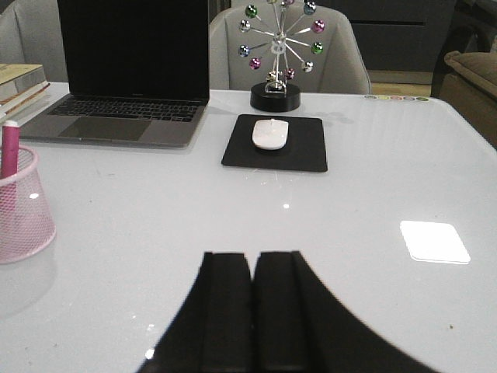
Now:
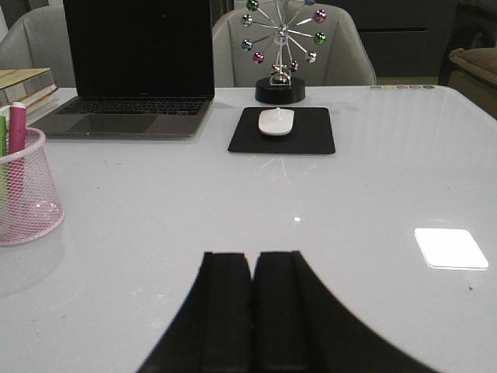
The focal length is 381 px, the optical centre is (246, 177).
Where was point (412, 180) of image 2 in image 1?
[401, 205]
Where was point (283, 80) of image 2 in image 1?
[279, 87]
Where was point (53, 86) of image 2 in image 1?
[45, 82]
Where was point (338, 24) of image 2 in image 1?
[336, 29]
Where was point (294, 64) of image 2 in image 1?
[290, 72]
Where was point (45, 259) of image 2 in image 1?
[37, 280]
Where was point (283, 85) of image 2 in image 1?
[278, 92]
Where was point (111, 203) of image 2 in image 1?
[103, 220]
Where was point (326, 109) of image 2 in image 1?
[320, 121]
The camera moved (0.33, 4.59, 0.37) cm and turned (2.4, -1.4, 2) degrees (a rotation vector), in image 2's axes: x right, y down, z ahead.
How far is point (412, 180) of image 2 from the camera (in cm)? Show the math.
In image 1: (401, 205)
Lens distortion: small
Corrected for the turn = (401, 205) rotated by (-2.4, 1.4, -2) degrees = (414, 216)
Parallax in y = 216 - 180 = 36 px
Pixels from centre = 216 - 177 = 39 px
Depth = (focal length · move down - pixels from centre · move ahead) / parallax = (381 · 4.59 - 39 · 0.37) / 36 = (1748.79 - 14.43) / 36 = 1734.36 / 36 = 48.2 cm
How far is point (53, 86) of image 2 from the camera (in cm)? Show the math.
In image 1: (45, 82)
Lens distortion: small
Corrected for the turn = (45, 82) rotated by (-2.4, 1.4, -2) degrees = (56, 107)
Parallax in y = 107 - 86 = 21 px
Pixels from centre = 107 - 177 = -70 px
Depth = (focal length · move down - pixels from centre · move ahead) / parallax = (381 · 4.59 - (-70) · 0.37) / 21 = (1748.79 - (-25.9)) / 21 = 1774.69 / 21 = 84.5 cm
